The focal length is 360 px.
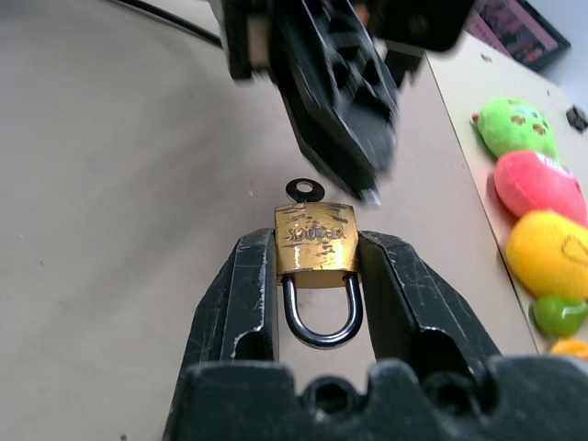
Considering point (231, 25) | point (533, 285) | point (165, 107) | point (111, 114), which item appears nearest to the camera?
point (231, 25)

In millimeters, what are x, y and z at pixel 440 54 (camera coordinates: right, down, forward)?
(69, -75, 165)

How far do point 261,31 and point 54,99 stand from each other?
13.1 cm

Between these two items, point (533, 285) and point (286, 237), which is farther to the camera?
point (533, 285)

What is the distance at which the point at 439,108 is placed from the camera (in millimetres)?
403

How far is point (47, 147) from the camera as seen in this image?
0.571 ft

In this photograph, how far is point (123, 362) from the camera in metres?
0.141

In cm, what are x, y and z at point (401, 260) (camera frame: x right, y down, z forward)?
(2.5, 1.0, 8.3)

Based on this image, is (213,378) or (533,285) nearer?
(213,378)

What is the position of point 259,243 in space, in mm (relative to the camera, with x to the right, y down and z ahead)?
(-8, 7, 96)

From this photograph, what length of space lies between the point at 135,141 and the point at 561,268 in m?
0.301

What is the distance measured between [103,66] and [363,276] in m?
0.206

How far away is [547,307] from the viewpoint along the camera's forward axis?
0.260 m

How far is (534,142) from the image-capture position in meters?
0.365

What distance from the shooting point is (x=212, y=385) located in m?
0.055

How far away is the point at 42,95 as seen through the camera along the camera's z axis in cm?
18.8

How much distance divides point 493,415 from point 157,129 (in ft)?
0.683

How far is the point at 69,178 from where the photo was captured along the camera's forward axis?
0.561 feet

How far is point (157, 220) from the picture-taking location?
181 mm

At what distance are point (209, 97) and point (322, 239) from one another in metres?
0.180

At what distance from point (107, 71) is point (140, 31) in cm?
5.1

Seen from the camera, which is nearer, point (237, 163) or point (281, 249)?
point (281, 249)

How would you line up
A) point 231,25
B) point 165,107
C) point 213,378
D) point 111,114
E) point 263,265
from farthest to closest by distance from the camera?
point 165,107
point 111,114
point 231,25
point 263,265
point 213,378
